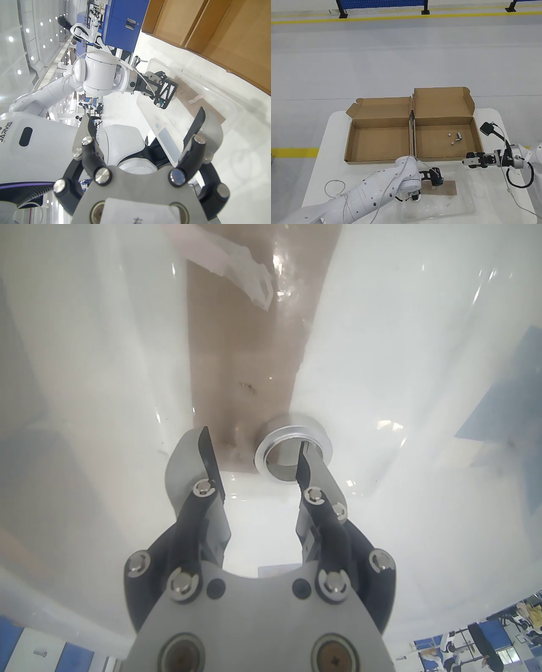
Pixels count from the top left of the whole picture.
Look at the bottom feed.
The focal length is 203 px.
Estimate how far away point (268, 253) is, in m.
0.08
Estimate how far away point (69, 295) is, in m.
0.08
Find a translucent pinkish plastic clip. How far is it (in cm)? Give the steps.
Location: (236, 270)
Endpoints: (211, 272), (230, 241)
Size in the image = sqrt((230 - 211)^2 + (272 - 241)^2) = 36 px
Physical size: about 1.4 cm
Depth = focal length * physical size / size in the image = 203 * 1.4 / 36 = 7.9 cm
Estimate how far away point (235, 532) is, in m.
0.21
